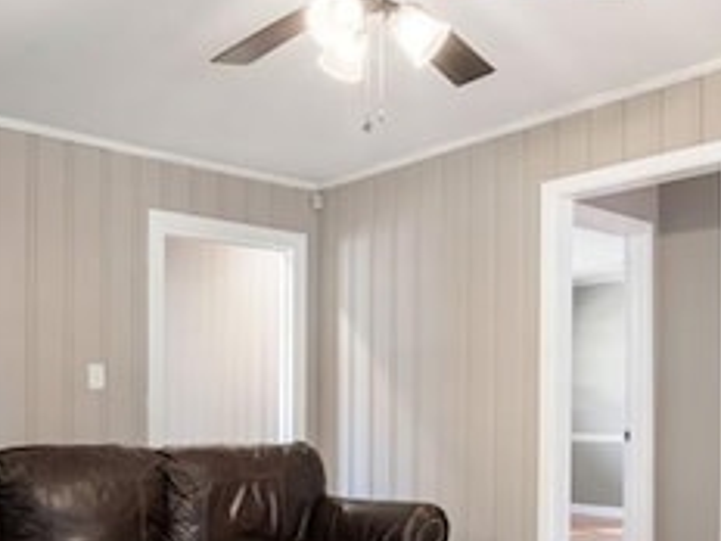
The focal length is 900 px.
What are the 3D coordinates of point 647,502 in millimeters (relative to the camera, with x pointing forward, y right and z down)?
(5237, 1742, 1404)

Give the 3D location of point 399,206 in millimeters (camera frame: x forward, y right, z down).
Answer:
(5330, 233, -333)

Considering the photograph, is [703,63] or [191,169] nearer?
[703,63]

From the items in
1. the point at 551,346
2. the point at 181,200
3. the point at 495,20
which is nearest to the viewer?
the point at 495,20

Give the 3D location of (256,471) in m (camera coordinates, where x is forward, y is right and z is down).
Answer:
(4.05, -0.47, 0.93)

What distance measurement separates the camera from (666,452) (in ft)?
17.4

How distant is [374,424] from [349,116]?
1775 mm

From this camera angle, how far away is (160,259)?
517 centimetres

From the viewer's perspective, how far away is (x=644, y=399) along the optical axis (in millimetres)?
5336

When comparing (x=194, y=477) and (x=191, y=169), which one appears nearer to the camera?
(x=194, y=477)

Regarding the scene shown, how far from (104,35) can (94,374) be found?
189 centimetres

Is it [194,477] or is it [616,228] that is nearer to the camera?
[194,477]

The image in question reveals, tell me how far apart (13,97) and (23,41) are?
2.28ft

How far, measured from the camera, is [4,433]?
4.52 metres

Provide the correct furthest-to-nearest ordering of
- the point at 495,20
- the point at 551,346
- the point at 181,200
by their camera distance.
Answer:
the point at 181,200, the point at 551,346, the point at 495,20

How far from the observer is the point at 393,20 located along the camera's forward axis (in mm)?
2683

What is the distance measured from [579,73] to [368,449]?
2.46m

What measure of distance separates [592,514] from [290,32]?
7.75 metres

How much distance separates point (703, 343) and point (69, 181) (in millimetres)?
3664

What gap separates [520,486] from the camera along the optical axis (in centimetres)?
441

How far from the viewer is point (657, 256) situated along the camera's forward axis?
5563 mm

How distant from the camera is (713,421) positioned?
5114 mm

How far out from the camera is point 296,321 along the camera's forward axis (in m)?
5.68
